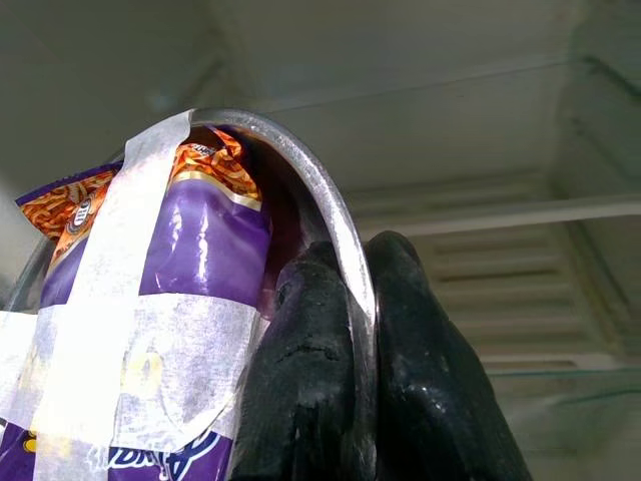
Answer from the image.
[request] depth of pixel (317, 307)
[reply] approximately 6.8 cm
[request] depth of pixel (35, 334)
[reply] approximately 11.7 cm
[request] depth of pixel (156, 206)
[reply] approximately 10.9 cm
